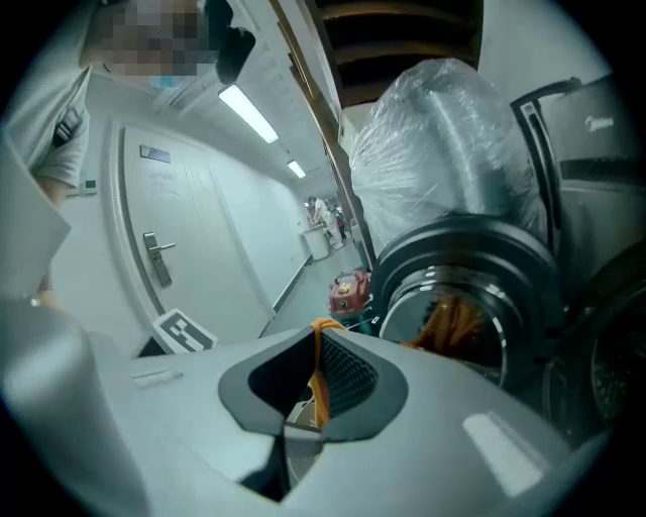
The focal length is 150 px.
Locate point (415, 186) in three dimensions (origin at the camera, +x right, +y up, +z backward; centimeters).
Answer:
(23.6, 18.0, -32.8)

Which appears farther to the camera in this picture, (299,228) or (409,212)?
(299,228)

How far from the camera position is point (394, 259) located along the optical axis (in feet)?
1.019

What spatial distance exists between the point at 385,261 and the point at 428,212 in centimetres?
16.4

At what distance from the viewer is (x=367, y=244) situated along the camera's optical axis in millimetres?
1169

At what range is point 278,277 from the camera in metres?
2.056

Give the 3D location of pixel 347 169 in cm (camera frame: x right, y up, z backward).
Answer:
(19.8, 67.1, -105.1)

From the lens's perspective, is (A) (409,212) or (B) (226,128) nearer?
(A) (409,212)

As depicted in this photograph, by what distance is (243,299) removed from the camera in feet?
4.298

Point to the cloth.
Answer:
(315,328)

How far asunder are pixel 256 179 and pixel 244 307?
2.068m

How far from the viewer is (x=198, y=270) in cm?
94.1

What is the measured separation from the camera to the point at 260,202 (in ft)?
7.256

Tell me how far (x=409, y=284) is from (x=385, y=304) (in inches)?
4.78

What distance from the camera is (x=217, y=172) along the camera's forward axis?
4.543ft

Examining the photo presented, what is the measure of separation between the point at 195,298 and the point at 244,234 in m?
0.947

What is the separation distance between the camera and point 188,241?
91.0 cm

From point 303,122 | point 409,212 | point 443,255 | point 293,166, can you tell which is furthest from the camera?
point 293,166
